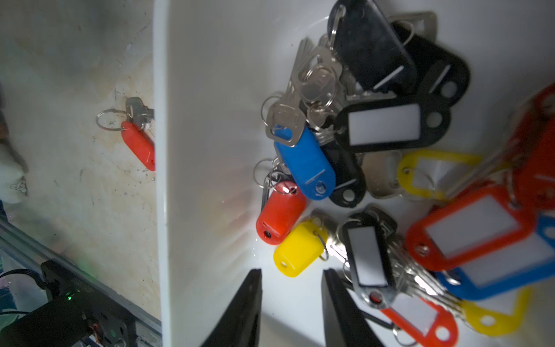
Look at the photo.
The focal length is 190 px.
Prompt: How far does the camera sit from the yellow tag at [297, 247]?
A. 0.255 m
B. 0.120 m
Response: B.

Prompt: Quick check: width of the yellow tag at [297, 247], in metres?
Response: 0.021 m.

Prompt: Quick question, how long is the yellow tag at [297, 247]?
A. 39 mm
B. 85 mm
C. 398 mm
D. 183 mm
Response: A.

